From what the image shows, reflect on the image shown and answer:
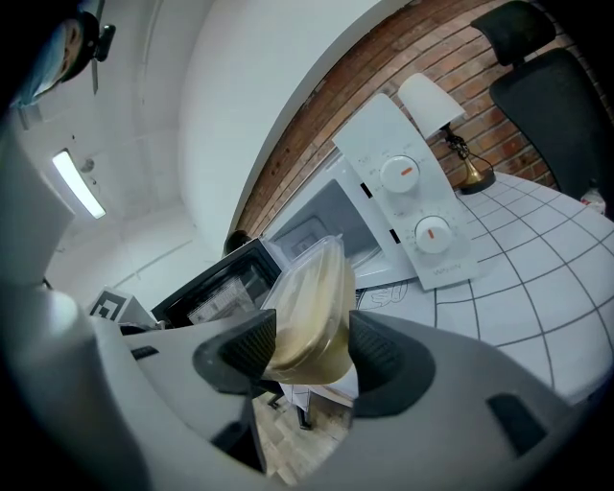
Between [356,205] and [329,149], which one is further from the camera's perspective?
[329,149]

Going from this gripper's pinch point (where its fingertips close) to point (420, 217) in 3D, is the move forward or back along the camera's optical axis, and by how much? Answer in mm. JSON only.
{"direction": "forward", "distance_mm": 32}

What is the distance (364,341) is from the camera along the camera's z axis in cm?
7.3

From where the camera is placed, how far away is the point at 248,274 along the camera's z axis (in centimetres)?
38.6

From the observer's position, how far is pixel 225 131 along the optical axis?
755mm

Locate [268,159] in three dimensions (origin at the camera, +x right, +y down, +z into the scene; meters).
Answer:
(-0.268, -0.521, 0.823)

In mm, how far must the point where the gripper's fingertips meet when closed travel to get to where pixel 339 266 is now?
50

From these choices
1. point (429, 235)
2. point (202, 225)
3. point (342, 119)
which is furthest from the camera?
point (202, 225)

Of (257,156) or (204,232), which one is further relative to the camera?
(204,232)

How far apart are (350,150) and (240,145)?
0.901 meters

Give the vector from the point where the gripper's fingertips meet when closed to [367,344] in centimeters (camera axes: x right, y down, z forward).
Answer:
(4.0, 0.6, -3.7)

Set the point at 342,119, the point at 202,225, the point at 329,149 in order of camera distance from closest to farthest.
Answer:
the point at 342,119
the point at 329,149
the point at 202,225

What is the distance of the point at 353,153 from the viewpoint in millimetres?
150

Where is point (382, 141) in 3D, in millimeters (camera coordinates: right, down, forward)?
(75, -106, 125)

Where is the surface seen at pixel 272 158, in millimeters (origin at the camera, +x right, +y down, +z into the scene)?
(-238, -527, 826)

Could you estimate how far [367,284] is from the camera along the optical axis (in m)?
0.271

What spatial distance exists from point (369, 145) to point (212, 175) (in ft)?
4.835

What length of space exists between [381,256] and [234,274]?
14.32 inches

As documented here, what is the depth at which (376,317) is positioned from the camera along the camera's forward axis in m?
0.074

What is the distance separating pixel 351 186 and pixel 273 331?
0.203m

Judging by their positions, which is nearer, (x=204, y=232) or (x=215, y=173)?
(x=215, y=173)

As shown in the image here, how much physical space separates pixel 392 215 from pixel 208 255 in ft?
10.900

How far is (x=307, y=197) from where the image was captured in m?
0.258

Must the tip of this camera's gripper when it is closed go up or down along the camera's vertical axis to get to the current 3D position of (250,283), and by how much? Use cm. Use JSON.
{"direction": "down", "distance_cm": 6.4}

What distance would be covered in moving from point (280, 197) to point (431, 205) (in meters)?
0.933

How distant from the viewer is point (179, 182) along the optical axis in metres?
2.054

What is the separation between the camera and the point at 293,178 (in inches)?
32.20
